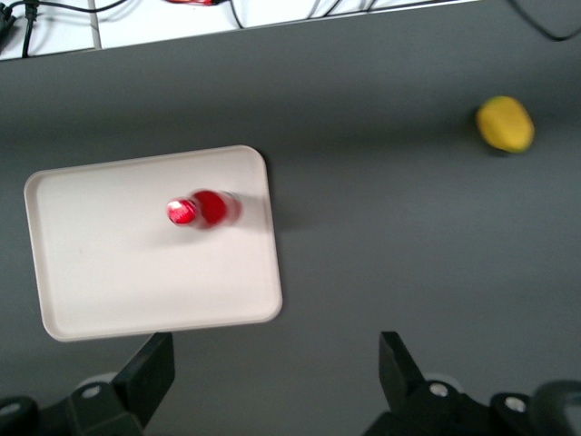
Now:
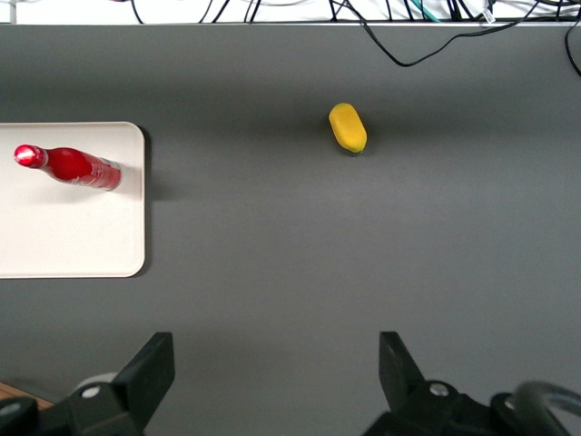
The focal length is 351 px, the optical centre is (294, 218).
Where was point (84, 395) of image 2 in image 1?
on the gripper
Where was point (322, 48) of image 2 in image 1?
[459, 31]
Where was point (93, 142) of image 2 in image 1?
[207, 172]
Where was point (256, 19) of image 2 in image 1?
[376, 5]
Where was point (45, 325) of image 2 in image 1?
[181, 379]
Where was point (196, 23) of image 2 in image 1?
[304, 19]
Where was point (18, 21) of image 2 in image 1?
[103, 45]
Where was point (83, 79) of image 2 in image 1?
[185, 102]
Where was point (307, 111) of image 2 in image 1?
[447, 109]
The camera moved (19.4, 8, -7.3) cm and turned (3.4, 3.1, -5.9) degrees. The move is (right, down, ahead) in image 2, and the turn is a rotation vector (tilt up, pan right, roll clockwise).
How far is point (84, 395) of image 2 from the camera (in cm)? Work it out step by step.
Match in image 1: it moves with the camera, so can't triangulate
Estimated depth ~ 9.5 cm
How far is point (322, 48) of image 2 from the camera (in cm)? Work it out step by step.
Match in image 1: (459, 31)
Lens distortion: small
Corrected for the turn = (459, 31) rotated by (-3.4, -3.1, 5.9) degrees = (448, 77)
Parallax in x = 448 - 322 = 126 px
Pixels from centre = 448 - 294 = 154 px
Depth = (focal length * move right - pixels from centre * move ahead) / parallax = (351 * 19.4 - 154 * (-7.3)) / 126 = (6809.4 - (-1124.2)) / 126 = 7933.6 / 126 = 63.0 cm
